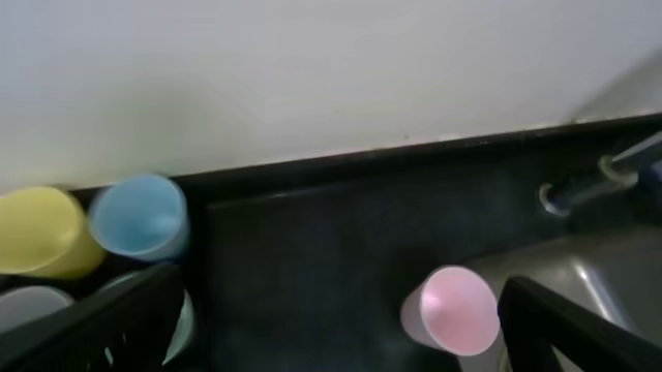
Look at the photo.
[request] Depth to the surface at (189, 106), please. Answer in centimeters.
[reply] 24.5 cm
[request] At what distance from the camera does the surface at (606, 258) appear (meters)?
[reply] 0.472 m
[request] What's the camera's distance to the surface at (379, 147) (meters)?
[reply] 0.379 m
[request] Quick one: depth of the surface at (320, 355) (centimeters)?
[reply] 34.1 cm
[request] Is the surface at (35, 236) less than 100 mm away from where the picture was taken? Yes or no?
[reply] no
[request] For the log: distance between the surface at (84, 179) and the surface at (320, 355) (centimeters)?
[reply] 27.8 cm
